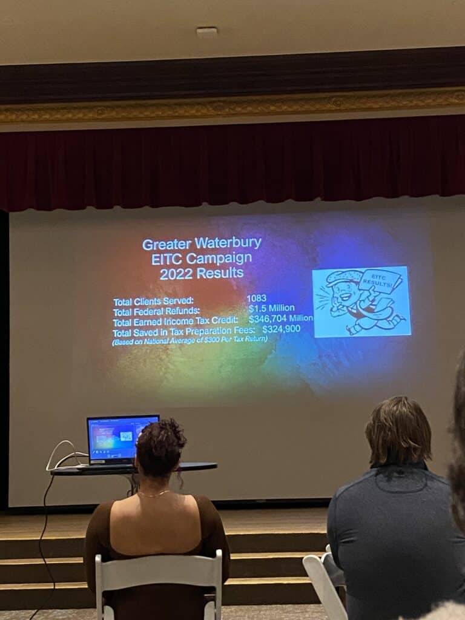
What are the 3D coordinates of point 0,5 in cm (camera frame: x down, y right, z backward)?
(-189, -144, -446)

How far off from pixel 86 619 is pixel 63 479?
2096mm

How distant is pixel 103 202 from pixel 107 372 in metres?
1.35

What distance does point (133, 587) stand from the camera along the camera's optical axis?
203 cm

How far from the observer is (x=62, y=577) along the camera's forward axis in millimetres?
4156

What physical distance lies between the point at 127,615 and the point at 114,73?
432 centimetres

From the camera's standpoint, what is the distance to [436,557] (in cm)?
161

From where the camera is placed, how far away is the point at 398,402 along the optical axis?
1.87m

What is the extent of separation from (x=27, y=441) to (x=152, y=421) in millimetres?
2011

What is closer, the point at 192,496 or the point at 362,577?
the point at 362,577

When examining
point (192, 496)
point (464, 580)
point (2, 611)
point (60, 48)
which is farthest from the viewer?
point (60, 48)

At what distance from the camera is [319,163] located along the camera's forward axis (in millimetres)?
5637

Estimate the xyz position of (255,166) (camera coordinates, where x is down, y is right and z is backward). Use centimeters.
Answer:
(-114, 18, -568)

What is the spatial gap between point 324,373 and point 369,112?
6.96 ft

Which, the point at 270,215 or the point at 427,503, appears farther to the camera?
the point at 270,215

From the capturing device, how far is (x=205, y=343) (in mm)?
5637

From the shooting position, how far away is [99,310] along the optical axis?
5770 millimetres

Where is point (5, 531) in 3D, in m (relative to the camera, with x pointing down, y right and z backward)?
(1.47, -1.51, -4.79)

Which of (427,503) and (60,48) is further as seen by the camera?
(60,48)

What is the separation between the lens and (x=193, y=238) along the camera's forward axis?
227 inches

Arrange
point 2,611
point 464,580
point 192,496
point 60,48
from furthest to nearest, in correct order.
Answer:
point 60,48 → point 2,611 → point 192,496 → point 464,580

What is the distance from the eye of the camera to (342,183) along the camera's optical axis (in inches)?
221

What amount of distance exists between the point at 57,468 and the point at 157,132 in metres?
2.92
